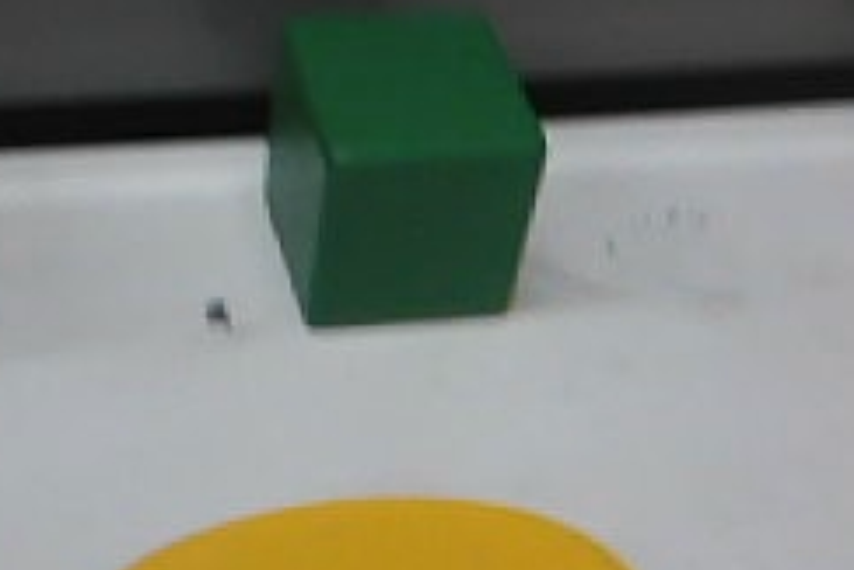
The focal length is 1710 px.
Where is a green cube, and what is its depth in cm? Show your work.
Position in the image: (407, 141)
Edges: (406, 15), (406, 319)
Size in pixels = 319 - 15 = 304 px
Physical size ~ 6.7 cm
Depth = focal length * physical size / size in pixels = 1710 * 6.7 / 304 = 37.7 cm
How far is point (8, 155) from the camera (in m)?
0.407
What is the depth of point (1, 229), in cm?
39.0
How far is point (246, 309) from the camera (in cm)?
38.4
